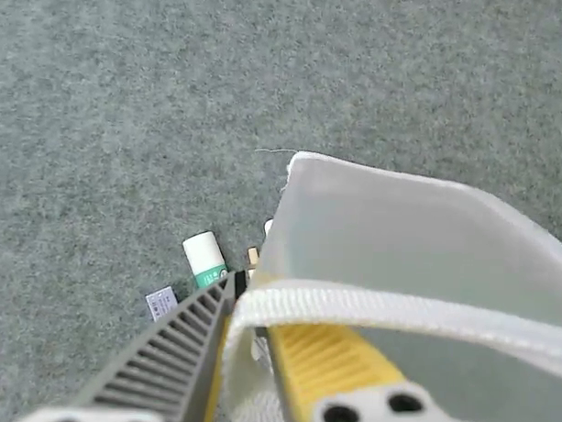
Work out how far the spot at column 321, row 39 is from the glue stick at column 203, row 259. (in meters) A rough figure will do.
0.19
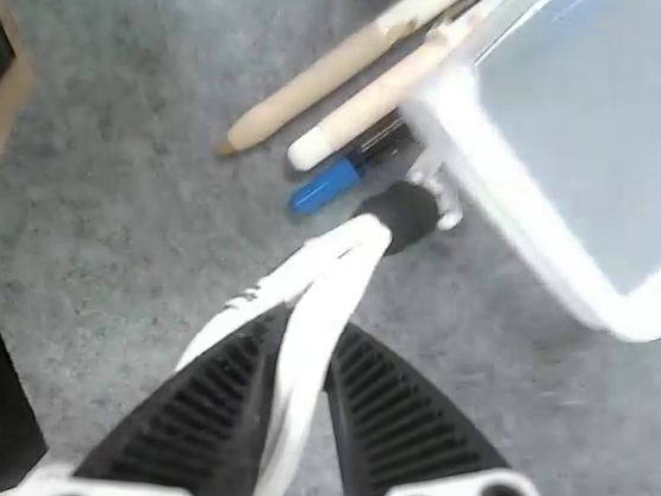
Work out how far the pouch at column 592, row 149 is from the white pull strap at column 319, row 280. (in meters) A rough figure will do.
0.13
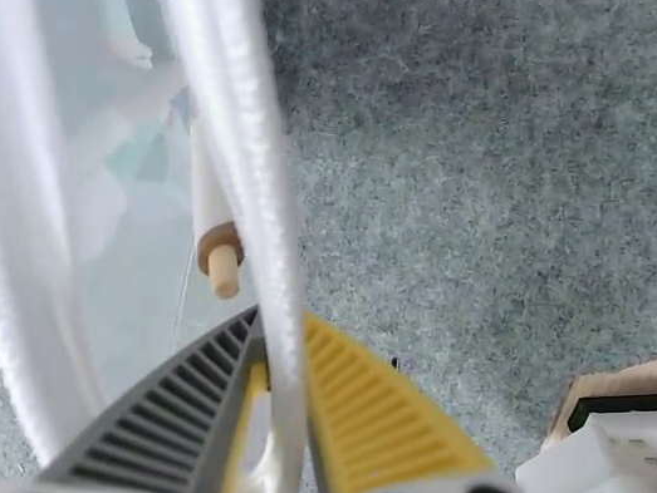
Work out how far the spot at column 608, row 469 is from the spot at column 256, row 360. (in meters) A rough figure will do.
0.18
